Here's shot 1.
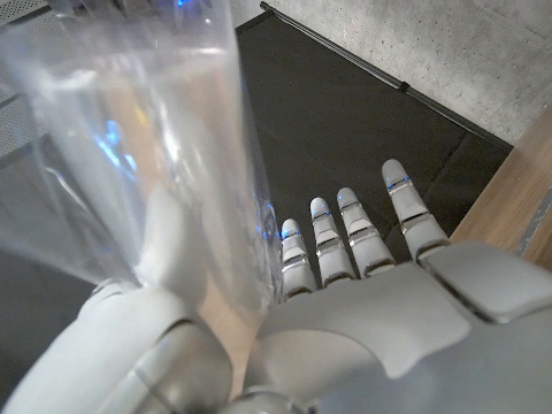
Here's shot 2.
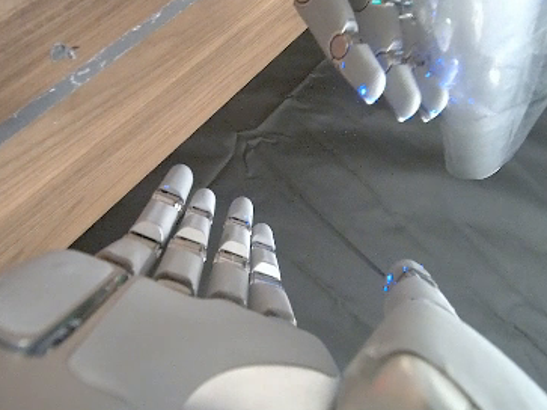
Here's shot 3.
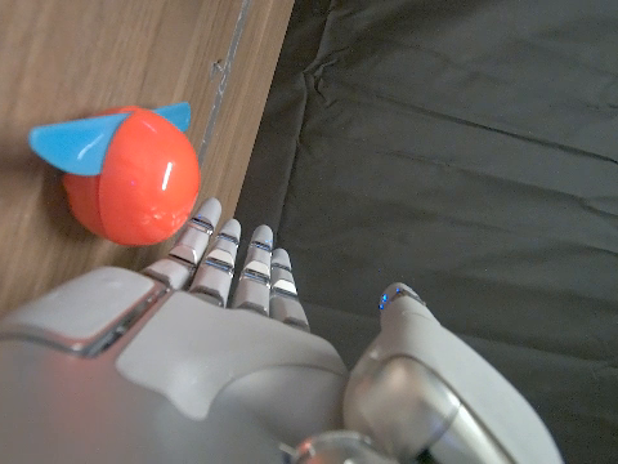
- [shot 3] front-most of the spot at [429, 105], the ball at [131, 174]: The ball at [131, 174]
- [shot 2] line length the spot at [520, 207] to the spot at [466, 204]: 5.1 inches
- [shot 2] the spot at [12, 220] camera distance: 12.5 inches
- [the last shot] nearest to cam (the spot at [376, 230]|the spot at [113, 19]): The spot at [113, 19]
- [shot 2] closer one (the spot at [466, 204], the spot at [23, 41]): The spot at [23, 41]
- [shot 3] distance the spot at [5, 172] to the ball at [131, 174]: 1.4 inches
